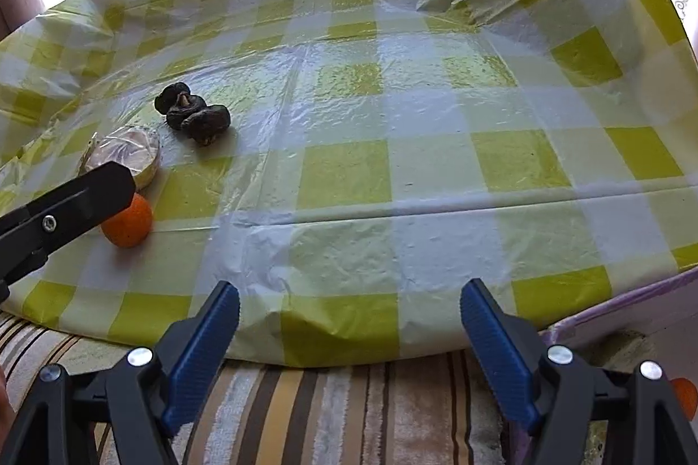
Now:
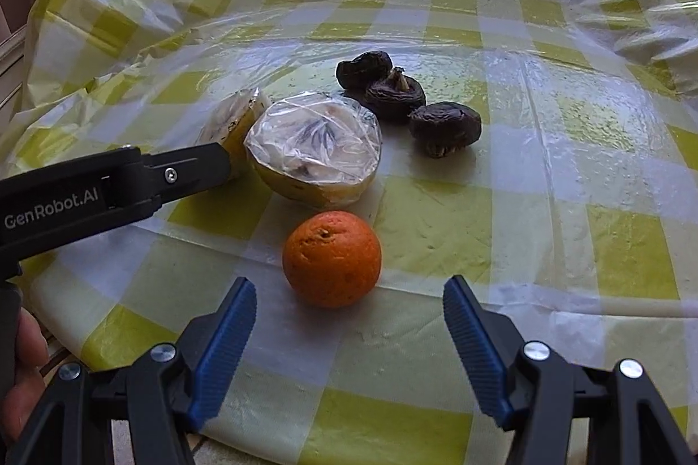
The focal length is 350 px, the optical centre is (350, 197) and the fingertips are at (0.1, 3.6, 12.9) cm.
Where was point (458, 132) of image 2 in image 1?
[203, 126]
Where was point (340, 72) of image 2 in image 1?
[155, 105]
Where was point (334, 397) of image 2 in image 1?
[129, 296]
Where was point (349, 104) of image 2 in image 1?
[143, 127]
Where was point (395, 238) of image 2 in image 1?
[169, 201]
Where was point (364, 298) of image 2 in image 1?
[146, 239]
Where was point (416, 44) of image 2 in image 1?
[225, 63]
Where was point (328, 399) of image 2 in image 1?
[126, 298]
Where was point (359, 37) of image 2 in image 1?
[188, 69]
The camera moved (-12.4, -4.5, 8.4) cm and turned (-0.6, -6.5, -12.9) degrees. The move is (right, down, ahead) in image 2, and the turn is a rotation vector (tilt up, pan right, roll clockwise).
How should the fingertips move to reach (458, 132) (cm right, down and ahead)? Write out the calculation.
In image 1: (203, 126)
Lens distortion: too large to triangulate
Depth ≈ 17.2 cm
Right of the camera ≈ 5.6 cm
Down from the camera ≈ -3.3 cm
Offset = (right, down, depth) − fingertips = (5.6, -3.3, 17.2) − (0.1, 3.6, 12.9) = (5.5, -6.9, 4.3) cm
Is that point where the fingertips would close? no
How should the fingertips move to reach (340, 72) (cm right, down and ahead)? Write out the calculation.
In image 1: (155, 105)
Lens distortion: too large to triangulate
Depth ≈ 23.2 cm
Right of the camera ≈ -0.7 cm
Down from the camera ≈ -8.7 cm
Offset = (right, down, depth) − fingertips = (-0.7, -8.7, 23.2) − (0.1, 3.6, 12.9) = (-0.8, -12.3, 10.3) cm
Is that point where the fingertips would close? no
